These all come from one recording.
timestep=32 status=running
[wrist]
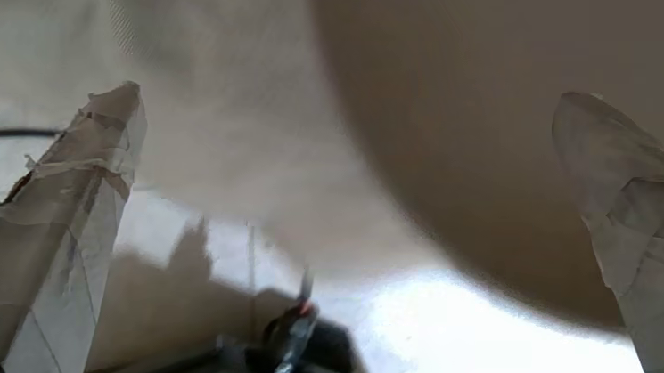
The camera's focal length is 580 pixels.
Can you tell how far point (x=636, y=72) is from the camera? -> 17.8 centimeters
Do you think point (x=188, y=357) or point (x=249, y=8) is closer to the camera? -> Point (x=249, y=8)
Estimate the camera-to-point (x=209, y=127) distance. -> 18.9 centimeters
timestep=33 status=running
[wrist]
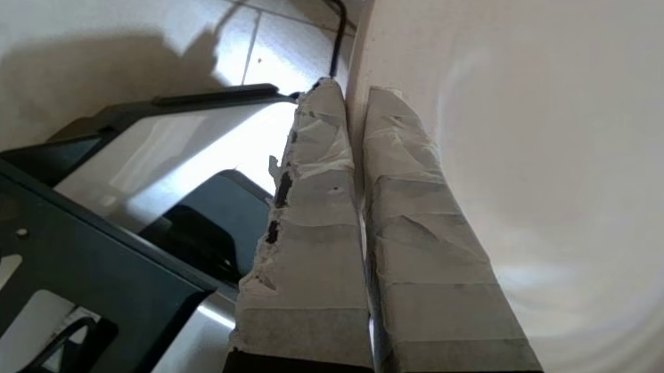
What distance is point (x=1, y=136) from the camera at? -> 67.5 centimeters
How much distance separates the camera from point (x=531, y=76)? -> 16.9 centimeters
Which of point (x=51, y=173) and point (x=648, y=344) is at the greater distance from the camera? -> Point (x=51, y=173)
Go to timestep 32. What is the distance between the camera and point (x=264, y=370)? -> 42.1 centimeters
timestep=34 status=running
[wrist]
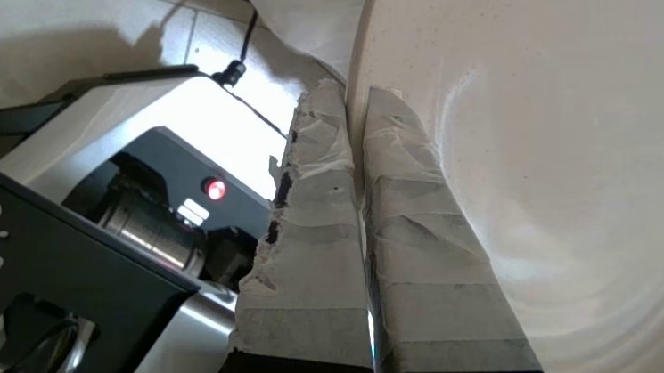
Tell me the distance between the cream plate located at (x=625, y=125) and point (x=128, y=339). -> 28.1 centimeters
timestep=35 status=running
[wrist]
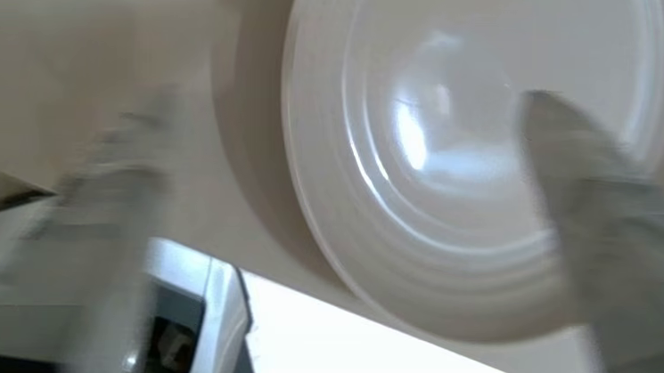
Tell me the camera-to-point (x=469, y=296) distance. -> 25.2 centimeters
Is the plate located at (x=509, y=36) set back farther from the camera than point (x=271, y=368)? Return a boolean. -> False
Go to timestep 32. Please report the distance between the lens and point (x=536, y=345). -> 71.6 centimeters
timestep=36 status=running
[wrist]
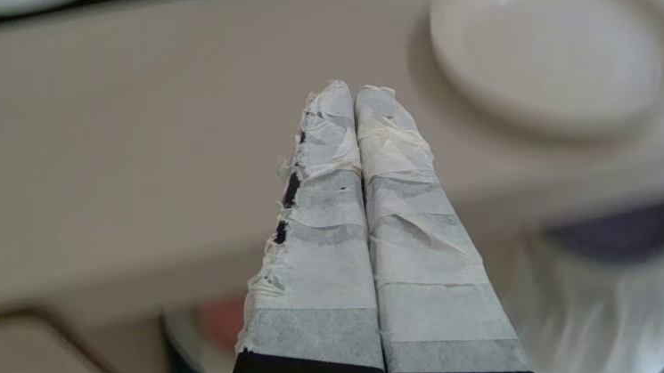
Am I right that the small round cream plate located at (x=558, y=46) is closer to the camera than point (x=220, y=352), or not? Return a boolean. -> True
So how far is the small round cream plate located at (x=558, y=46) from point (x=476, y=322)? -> 45.2 centimeters
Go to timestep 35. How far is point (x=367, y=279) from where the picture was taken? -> 22.8 centimeters
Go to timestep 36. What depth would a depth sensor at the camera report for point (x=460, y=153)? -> 42.3 centimeters
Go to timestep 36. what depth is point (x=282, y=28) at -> 50.3 centimeters
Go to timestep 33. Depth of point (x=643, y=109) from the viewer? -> 18.6 centimeters
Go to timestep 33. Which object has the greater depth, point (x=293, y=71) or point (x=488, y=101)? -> Point (x=293, y=71)
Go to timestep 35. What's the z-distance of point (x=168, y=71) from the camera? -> 18.7 centimeters
